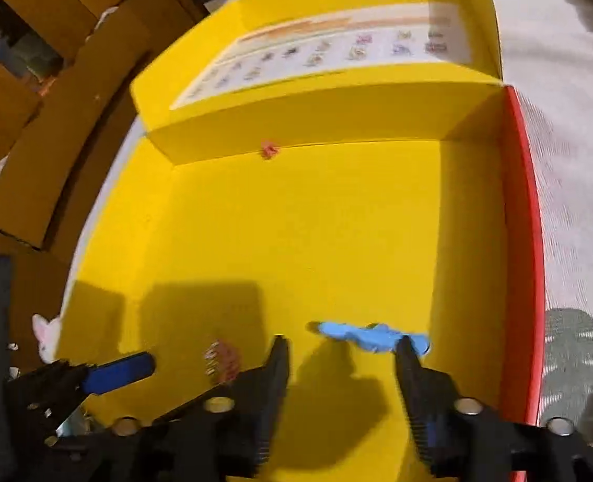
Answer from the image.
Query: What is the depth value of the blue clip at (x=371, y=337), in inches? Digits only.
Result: 6.1
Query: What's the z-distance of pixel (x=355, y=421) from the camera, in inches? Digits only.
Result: 5.9
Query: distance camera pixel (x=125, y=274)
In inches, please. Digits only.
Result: 11.3
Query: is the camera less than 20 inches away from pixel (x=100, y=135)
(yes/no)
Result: No
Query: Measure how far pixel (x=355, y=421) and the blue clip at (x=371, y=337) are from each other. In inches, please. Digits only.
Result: 1.9
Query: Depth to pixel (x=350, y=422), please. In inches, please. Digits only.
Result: 5.9
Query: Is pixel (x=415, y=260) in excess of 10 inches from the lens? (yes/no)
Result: No
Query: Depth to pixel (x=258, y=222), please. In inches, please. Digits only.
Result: 9.5
